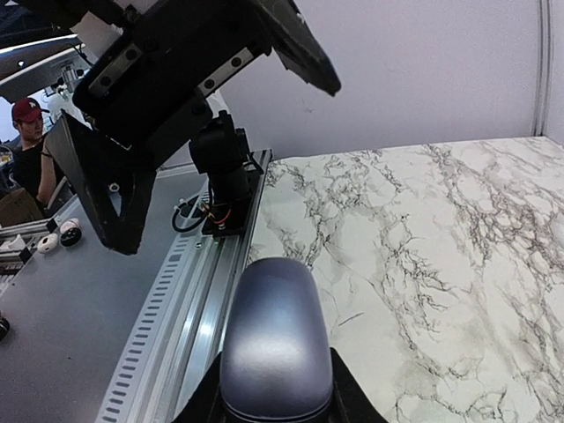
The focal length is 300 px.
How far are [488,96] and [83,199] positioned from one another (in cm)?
80.9

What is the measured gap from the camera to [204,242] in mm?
440

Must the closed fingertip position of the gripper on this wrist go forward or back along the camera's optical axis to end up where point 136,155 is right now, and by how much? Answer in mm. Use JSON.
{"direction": "forward", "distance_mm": 65}

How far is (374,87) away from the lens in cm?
60.6

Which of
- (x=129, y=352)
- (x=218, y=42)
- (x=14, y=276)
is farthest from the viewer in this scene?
(x=14, y=276)

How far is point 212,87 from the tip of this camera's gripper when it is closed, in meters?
0.141

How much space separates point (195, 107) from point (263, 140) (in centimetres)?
54.8

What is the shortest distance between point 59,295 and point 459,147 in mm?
797

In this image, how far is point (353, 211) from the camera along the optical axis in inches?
17.17

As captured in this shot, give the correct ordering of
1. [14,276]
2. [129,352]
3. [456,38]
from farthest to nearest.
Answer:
[456,38] → [14,276] → [129,352]

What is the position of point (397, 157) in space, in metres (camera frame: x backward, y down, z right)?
(-0.562, -0.103, 0.241)

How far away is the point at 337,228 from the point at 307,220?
0.049m

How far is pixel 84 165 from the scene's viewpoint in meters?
0.110

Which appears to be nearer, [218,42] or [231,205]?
[218,42]

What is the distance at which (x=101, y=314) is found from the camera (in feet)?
1.137

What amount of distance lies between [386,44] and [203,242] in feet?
1.766

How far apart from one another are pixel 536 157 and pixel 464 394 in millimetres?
546

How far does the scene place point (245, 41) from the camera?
0.149 meters

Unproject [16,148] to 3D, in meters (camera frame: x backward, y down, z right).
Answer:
(-1.336, -0.366, -1.546)

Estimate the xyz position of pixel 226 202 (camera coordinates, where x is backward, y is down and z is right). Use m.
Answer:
(-0.497, -0.012, -0.079)

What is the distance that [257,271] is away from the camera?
0.286 feet

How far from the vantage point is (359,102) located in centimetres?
62.7

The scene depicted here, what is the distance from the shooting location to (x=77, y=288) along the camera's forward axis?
396 millimetres

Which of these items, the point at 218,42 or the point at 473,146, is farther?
the point at 473,146

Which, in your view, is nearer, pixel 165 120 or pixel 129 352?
pixel 165 120

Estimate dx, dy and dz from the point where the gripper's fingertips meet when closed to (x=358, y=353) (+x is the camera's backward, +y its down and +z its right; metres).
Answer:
(-0.155, 0.079, 0.075)

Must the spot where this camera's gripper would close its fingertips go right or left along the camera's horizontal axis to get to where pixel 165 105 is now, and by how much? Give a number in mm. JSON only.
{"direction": "left", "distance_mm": 62}
